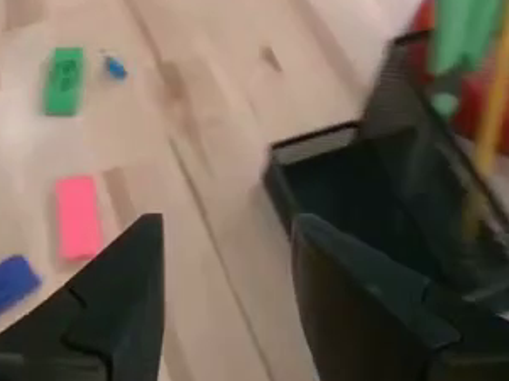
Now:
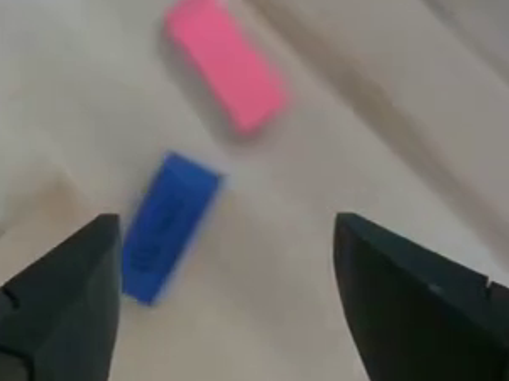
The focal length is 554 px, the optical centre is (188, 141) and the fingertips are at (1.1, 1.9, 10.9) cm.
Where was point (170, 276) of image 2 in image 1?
out of view
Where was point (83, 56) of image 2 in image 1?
[5, 183]
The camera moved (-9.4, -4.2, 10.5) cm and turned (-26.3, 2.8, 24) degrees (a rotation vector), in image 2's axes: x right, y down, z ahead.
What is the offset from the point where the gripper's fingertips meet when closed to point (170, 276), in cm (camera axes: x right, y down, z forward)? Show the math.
In image 1: out of view, so can't triangulate
Estimated depth: about 18.5 cm
Right of the camera = (x - centre x) * depth / focal length = (170 - 188) * 18.5 / 554 = -0.6 cm
Down from the camera = (y - centre y) * depth / focal length = (276 - 141) * 18.5 / 554 = 4.5 cm
From the fingertips = (right, down, depth) - fingertips = (-0.6, 4.5, 18.5) - (1.1, 1.9, 10.9) = (-1.7, 2.6, 7.6) cm
Would the fingertips close on that exact spot? no
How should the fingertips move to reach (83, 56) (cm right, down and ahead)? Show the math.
In image 1: (5, 183)
Lens distortion: small
Without the rotation = (5, 183) rotated by (26.3, -2.8, -24) degrees = (-53, 9)
Parallax in x = -53 - 83 = -136 px
Pixels from centre = -53 - 188 = -241 px
Depth = (focal length * move right - pixels from centre * move ahead) / parallax = (554 * (-9.4) - (-241) * 10.5) / (-136) = (-5207.6 - (-2530.5)) / (-136) = -2677.1 / (-136) = 19.7 cm
Right of the camera = (x - centre x) * depth / focal length = (83 - 188) * 19.7 / 554 = -3.7 cm
Down from the camera = (y - centre y) * depth / focal length = (56 - 141) * 19.7 / 554 = -3.0 cm
From the fingertips = (right, down, depth) - fingertips = (-3.7, -3.0, 19.7) - (1.1, 1.9, 10.9) = (-4.8, -4.9, 8.8) cm
Would the fingertips close on that exact spot? no
